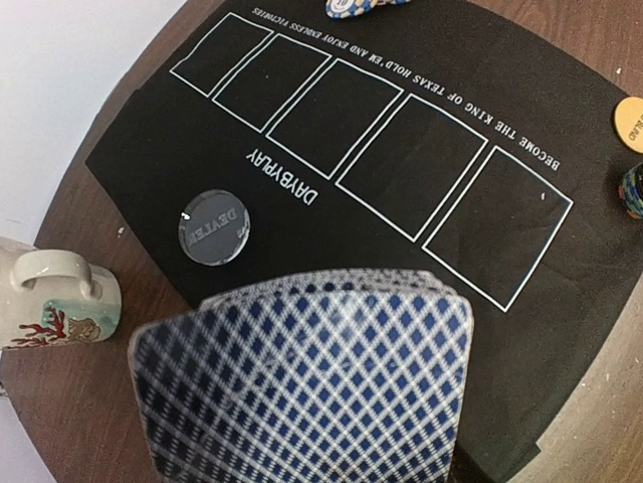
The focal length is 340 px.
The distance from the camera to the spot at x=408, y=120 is 9.3 inches.
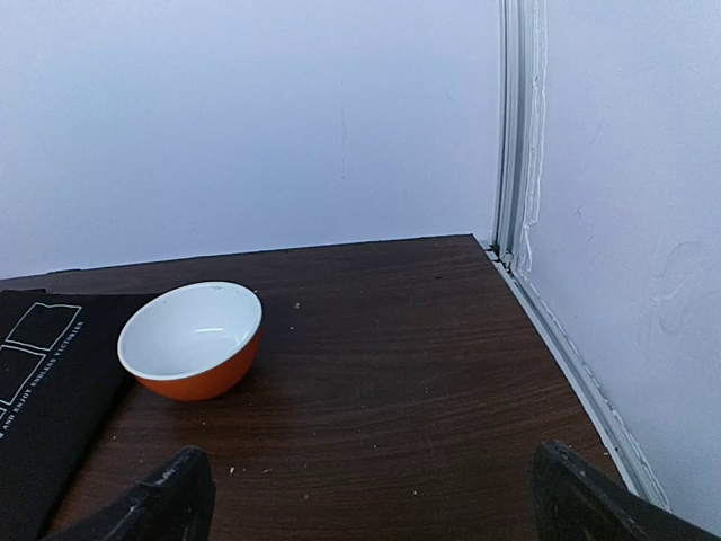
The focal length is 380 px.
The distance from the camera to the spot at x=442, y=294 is 15.0 inches.
